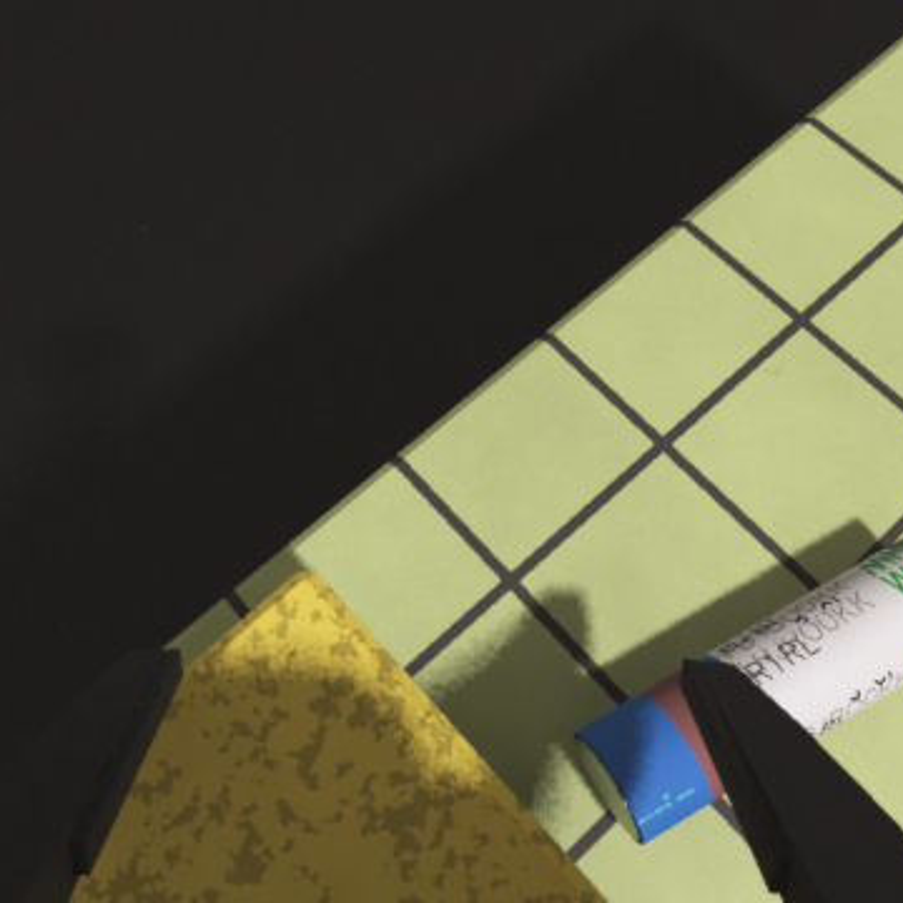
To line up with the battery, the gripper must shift right.
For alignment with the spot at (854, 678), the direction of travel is right.
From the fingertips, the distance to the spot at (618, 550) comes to five centimetres.
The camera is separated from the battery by thirteen centimetres.
